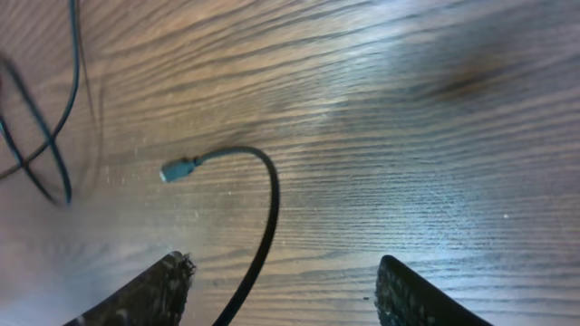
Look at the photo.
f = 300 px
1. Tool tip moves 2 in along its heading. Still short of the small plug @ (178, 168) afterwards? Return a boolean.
True
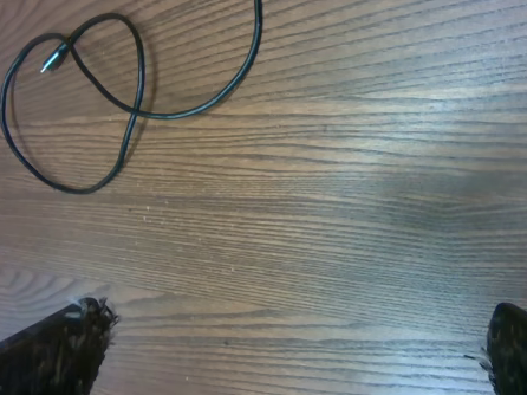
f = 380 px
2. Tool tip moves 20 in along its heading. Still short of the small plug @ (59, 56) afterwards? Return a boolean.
False
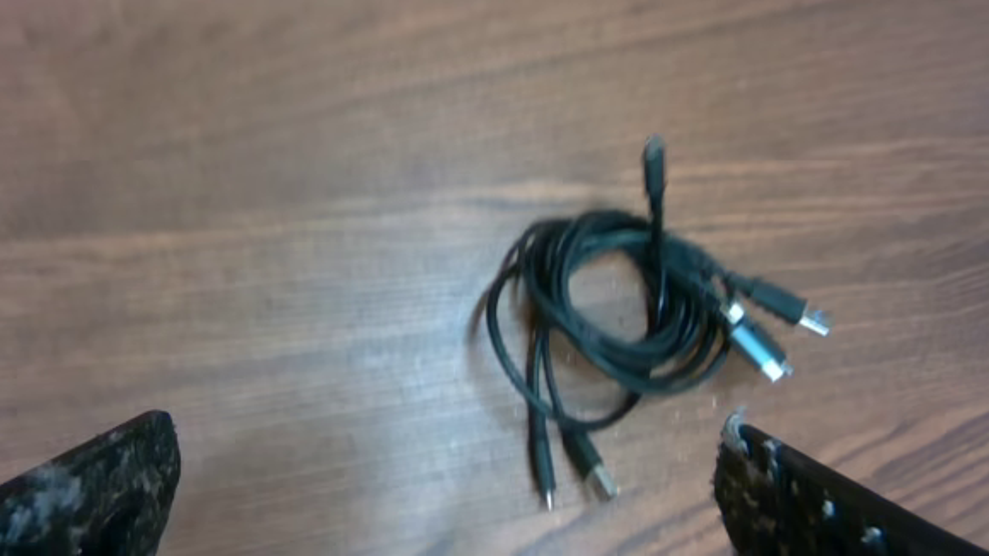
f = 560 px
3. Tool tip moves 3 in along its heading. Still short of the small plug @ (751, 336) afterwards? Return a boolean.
True
